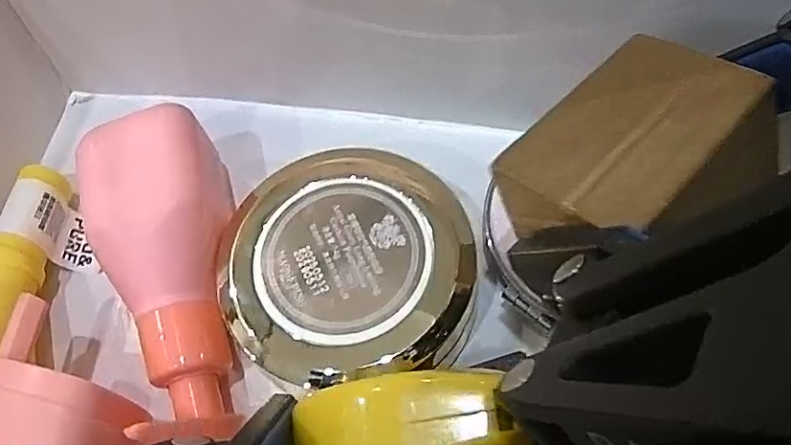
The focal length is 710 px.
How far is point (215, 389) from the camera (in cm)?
19.2
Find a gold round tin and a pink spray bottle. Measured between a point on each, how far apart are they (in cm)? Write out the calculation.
Gold round tin: at (354, 264), depth ~ 19.3 cm
Pink spray bottle: at (158, 197), depth ~ 19.2 cm
Difference in the image plane ~ 5.9 cm
Depth difference = 19.3 - 19.2 = 0.1 cm
Total distance = sqrt(difference in the image plane**2 + depth difference**2) = sqrt(5.9**2 + 0.1**2) = 5.9 cm
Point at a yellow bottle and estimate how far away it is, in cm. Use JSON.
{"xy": [5, 264], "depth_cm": 20.3}
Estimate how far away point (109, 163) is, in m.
0.195
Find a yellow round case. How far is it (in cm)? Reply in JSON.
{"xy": [406, 432], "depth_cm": 12.4}
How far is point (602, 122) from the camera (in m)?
0.155
